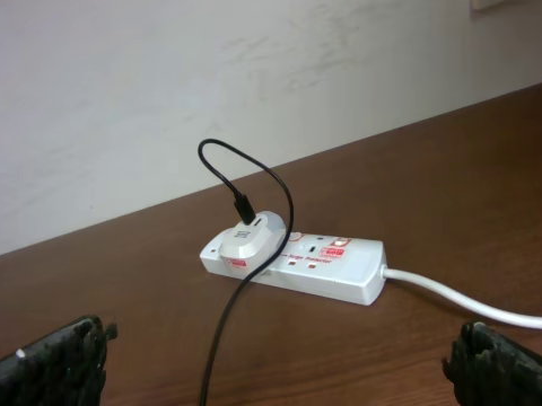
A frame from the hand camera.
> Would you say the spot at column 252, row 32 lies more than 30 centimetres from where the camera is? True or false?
True
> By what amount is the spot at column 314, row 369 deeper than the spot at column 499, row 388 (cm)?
Roughly 20.1 centimetres
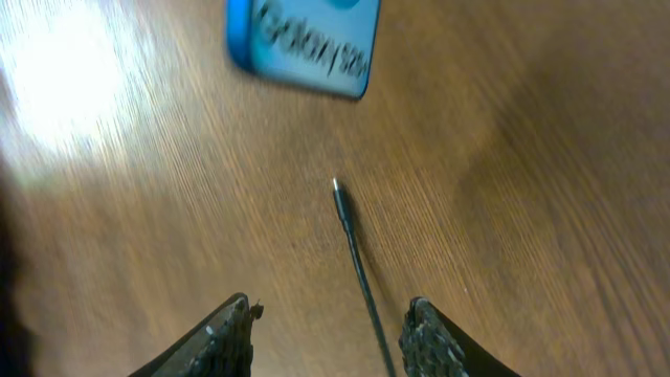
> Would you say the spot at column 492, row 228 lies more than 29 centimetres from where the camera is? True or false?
False
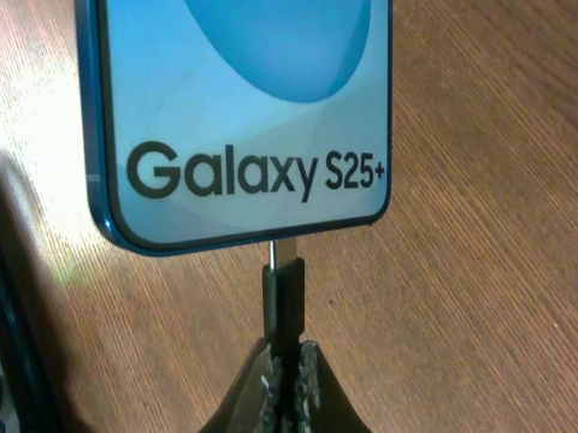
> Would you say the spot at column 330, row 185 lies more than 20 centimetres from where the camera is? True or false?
False
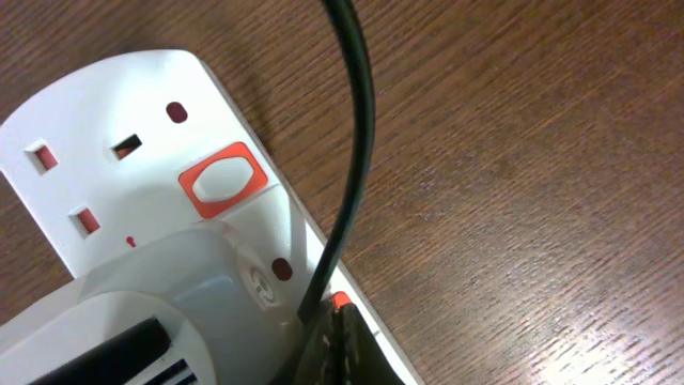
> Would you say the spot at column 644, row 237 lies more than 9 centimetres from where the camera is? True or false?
True
